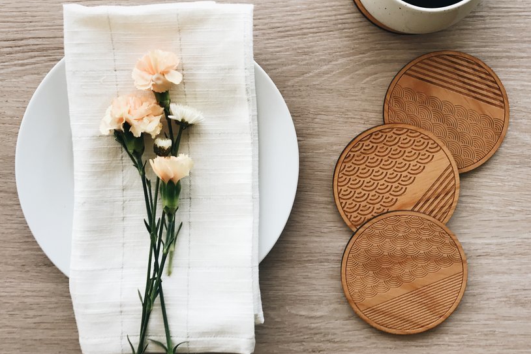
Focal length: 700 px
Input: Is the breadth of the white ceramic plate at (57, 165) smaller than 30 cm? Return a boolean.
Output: true
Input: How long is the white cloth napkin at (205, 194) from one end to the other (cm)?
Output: about 25 cm
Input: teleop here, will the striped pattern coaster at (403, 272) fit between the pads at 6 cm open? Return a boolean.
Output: false
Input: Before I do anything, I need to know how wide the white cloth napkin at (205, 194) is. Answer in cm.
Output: about 13 cm
